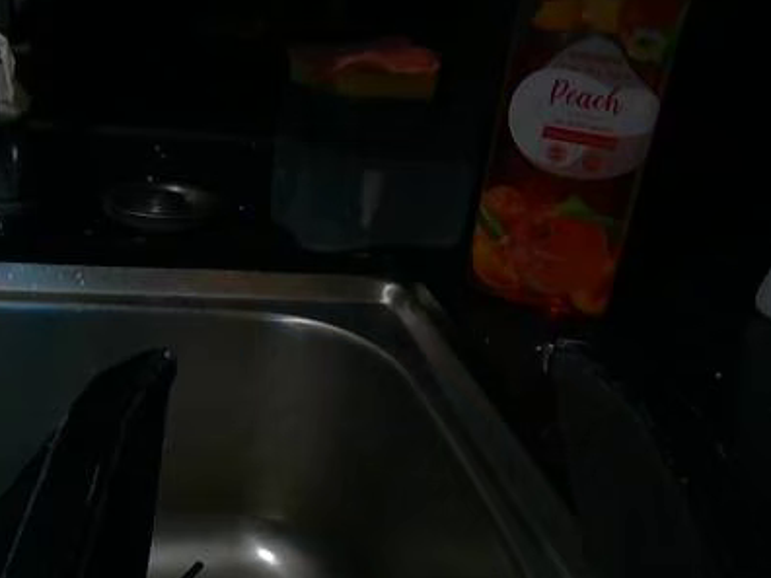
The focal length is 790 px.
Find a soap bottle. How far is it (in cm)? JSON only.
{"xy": [602, 18], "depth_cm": 42.7}
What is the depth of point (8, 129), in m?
0.489
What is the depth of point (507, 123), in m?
0.469
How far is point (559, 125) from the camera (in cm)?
44.9
